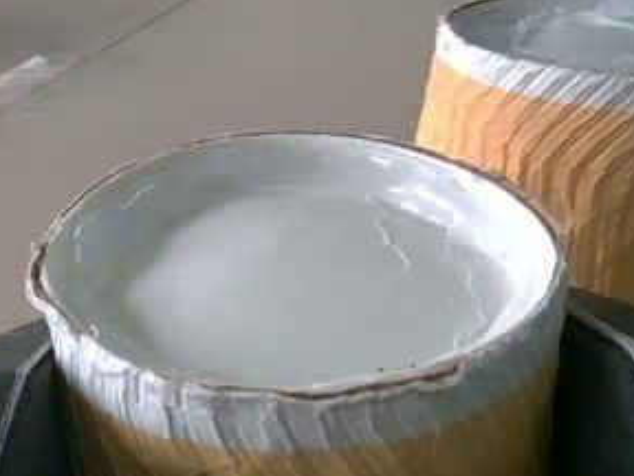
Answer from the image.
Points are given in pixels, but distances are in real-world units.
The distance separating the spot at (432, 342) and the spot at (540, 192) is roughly 7.5 centimetres.
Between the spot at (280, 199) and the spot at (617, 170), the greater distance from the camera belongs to the spot at (617, 170).
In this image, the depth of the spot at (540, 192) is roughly 14.5 centimetres.
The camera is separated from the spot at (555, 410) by 9.2 centimetres.
